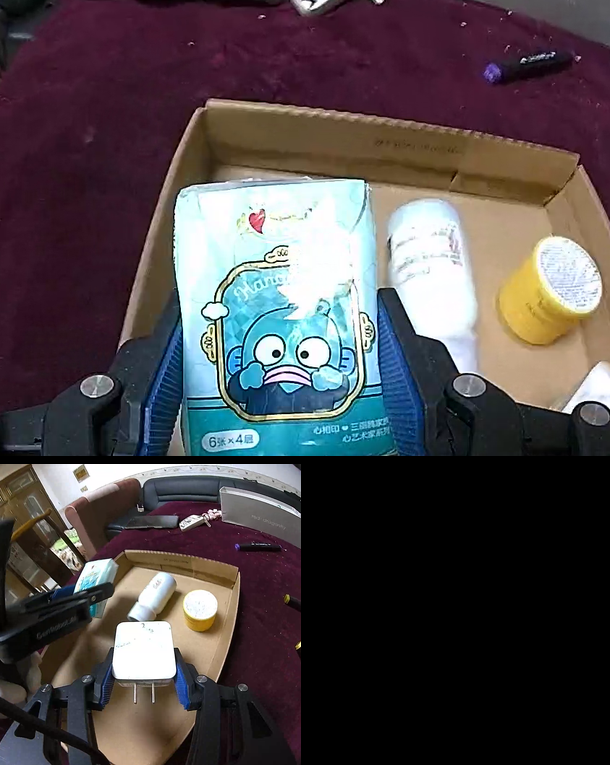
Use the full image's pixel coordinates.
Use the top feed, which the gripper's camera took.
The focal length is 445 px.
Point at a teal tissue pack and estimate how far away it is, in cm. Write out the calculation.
Position in the image: (280, 316)
Edges: (180, 335), (377, 318)
Size in pixels = sqrt((377 - 180)^2 + (335 - 318)^2) = 198 px
Actual size ≈ 4.4 cm
Depth = focal length * actual size / size in pixels = 445 * 4.4 / 198 = 9.9 cm
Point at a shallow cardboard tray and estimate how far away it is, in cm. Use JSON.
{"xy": [394, 142], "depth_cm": 19.7}
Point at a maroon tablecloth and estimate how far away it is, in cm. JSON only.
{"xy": [61, 150], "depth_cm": 20.1}
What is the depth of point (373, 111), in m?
0.255
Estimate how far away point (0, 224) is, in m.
0.169
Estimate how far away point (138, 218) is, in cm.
18.5
